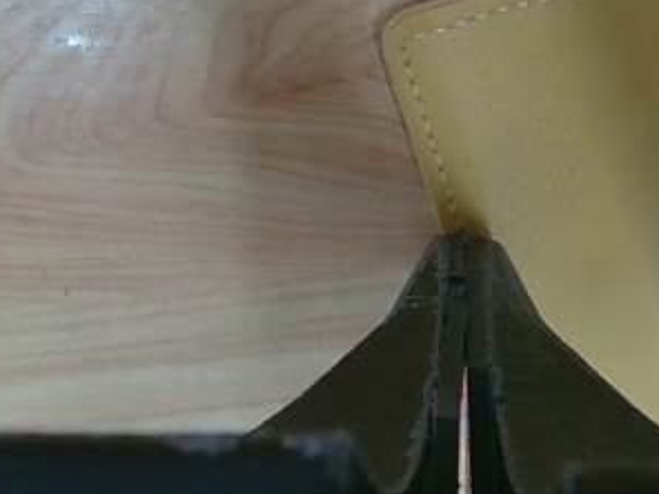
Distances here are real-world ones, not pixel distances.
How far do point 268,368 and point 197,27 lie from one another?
0.058m

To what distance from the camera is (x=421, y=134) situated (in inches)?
5.57

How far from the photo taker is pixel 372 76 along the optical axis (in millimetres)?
138

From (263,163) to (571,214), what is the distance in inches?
1.88

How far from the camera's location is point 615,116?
0.140 meters

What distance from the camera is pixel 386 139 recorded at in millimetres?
143

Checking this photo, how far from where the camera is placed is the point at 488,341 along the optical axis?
10.1 centimetres

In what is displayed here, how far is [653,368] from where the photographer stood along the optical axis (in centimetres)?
16.0

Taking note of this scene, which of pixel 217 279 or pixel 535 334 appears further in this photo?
pixel 217 279

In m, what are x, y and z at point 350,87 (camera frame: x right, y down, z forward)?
(0.003, -0.023, 0.138)

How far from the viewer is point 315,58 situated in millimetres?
136

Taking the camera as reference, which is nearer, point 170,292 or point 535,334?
point 535,334

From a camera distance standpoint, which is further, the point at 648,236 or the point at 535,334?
the point at 648,236

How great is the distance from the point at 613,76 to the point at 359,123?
3.8cm

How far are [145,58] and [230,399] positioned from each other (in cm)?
5.9

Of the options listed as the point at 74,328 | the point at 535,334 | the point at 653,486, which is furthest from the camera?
the point at 74,328

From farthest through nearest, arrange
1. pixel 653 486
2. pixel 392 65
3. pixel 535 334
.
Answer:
pixel 392 65 → pixel 535 334 → pixel 653 486

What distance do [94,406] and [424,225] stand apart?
2.38 inches

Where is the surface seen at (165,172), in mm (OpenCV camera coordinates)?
(-23, -11, 144)

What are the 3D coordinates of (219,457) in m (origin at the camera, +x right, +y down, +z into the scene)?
(-0.004, 0.007, 0.035)

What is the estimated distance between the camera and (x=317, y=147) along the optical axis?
14.3 cm

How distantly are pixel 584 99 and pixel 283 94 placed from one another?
44 millimetres

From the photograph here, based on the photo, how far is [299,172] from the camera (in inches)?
5.70
